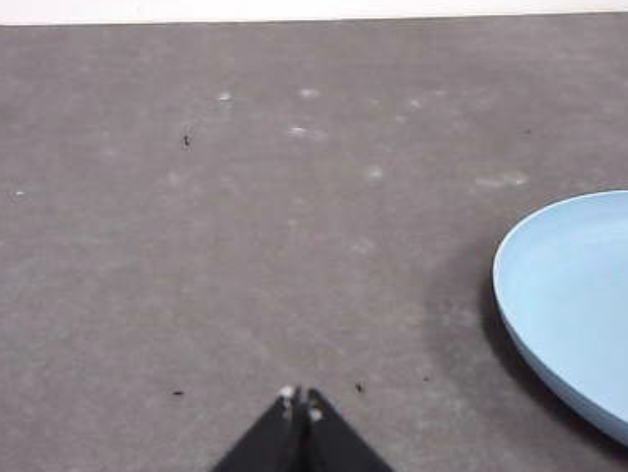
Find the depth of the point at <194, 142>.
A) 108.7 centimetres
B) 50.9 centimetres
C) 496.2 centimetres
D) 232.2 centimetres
B
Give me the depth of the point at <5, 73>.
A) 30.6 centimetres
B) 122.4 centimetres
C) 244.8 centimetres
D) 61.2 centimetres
D
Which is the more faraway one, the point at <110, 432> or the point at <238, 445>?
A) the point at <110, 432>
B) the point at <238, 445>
A
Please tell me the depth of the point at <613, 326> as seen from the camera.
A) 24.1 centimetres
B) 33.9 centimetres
B
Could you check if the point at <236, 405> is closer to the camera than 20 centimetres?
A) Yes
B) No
B
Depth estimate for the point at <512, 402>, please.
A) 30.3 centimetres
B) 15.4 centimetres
A
